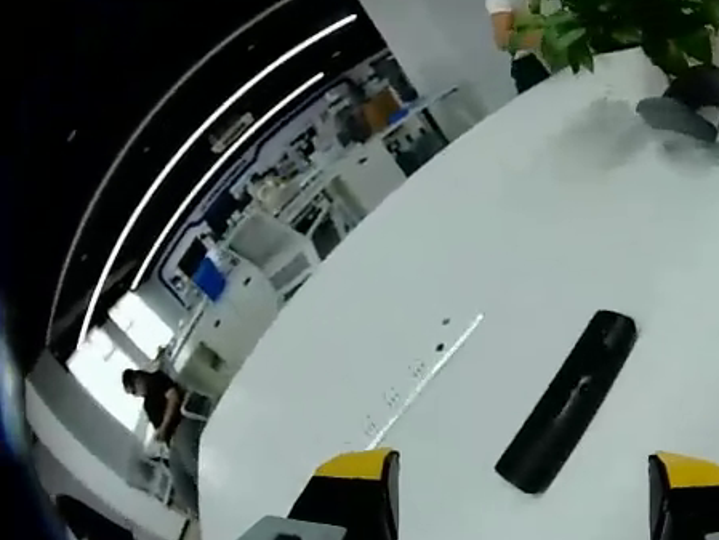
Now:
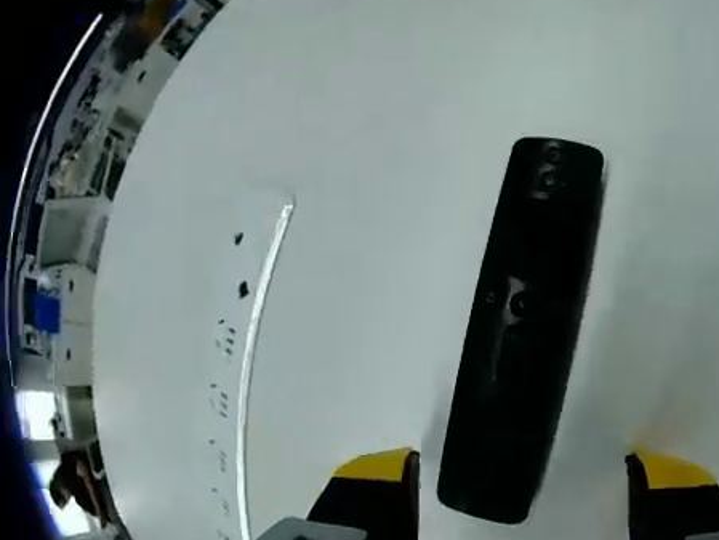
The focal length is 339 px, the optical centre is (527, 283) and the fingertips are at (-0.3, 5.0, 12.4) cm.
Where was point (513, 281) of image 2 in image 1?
[583, 377]
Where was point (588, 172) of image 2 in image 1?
[624, 329]
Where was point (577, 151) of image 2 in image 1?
[622, 317]
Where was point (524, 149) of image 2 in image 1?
[597, 312]
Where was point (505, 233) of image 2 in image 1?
[576, 358]
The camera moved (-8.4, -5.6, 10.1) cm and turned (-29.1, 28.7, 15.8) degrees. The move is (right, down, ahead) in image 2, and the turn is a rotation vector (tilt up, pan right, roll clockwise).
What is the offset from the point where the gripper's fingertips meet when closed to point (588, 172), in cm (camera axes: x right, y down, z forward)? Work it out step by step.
Same point in image 1: (624, 329)
Lens distortion: small
With the camera's turn undone = (624, 329) rotated by (29.1, -28.7, -15.8) degrees = (433, 144)
Disparity in x = 433 − 588 = -155 px
Pixels from centre = 433 − 527 = -94 px
Depth = (focal length × move right − pixels from centre × move ahead) ÷ disparity = (339 × (-8.4) − (-94) × 10.1) ÷ (-155) = (-2847.6 − (-949.4)) ÷ (-155) = -1898.2 ÷ (-155) = 12.2 cm
Right of the camera ≈ 2.3 cm
Down from the camera ≈ -4.2 cm
Offset = (right, down, depth) − fingertips = (2.3, -4.2, 12.2) − (-0.3, 5.0, 12.4) = (2.6, -9.2, -0.2) cm
Between the fingers? no
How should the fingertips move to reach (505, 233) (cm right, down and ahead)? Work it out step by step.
Same point in image 1: (576, 358)
Lens distortion: small
With the camera's turn undone = (576, 358) rotated by (29.1, -28.7, -15.8) degrees = (392, 188)
Disparity in x = 392 − 505 = -113 px
Pixels from centre = 392 − 527 = -135 px
Depth = (focal length × move right − pixels from centre × move ahead) ÷ disparity = (339 × (-8.4) − (-135) × 10.1) ÷ (-113) = (-2847.6 − (-1363.5)) ÷ (-113) = -1484.1 ÷ (-113) = 13.1 cm
Right of the camera = (x − centre x) × depth ÷ focal length = (505 − 527) × 13.1 ÷ 339 = -0.9 cm
Down from the camera = (y − centre y) × depth ÷ focal length = (233 − 283) × 13.1 ÷ 339 = -1.9 cm
Offset = (right, down, depth) − fingertips = (-0.9, -1.9, 13.1) − (-0.3, 5.0, 12.4) = (-0.6, -6.9, 0.7) cm
Between the fingers? no
